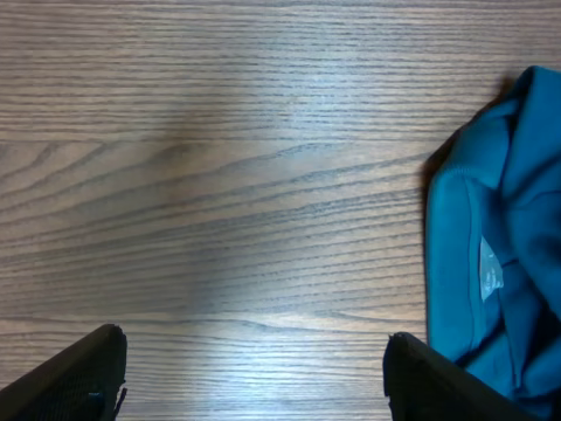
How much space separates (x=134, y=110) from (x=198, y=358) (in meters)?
0.178

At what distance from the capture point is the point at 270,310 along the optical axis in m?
0.271

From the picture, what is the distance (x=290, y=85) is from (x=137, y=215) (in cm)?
13.0

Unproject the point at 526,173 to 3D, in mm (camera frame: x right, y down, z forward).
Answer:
(151, -23, 241)

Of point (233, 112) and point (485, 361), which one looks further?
point (485, 361)

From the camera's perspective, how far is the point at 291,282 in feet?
0.879

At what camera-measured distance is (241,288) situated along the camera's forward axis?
0.265 metres

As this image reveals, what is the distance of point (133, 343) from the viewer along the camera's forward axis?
0.267 metres

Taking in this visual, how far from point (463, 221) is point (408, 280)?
0.056 meters

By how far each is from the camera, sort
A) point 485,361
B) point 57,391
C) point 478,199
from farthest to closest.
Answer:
point 485,361 → point 478,199 → point 57,391

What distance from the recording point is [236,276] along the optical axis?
263 millimetres

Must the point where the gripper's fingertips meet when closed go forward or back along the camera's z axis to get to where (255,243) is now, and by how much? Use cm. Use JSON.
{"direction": "forward", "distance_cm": 16.4}

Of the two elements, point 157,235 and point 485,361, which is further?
point 485,361

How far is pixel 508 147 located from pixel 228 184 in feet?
0.573

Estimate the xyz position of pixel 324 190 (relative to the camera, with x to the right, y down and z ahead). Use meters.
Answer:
(0.029, -0.014, 0.256)

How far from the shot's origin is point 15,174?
0.766 feet

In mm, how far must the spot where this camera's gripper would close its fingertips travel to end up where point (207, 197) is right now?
165

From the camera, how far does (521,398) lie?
0.284 m

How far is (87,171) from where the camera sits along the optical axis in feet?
0.780

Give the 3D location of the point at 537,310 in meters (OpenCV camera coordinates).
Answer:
(0.178, 0.070, 0.272)

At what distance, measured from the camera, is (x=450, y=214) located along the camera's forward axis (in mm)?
247

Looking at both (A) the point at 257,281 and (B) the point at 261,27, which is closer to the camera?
(B) the point at 261,27

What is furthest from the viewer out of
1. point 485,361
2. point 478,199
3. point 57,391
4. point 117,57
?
point 485,361

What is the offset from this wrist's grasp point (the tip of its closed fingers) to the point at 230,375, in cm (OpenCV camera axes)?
(-3.1, 8.9, 18.4)

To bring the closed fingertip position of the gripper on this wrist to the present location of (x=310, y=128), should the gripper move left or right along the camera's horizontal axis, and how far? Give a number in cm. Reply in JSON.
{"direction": "right", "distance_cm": 2.5}

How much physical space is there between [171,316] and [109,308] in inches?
1.71

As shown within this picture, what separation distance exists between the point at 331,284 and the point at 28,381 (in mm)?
225
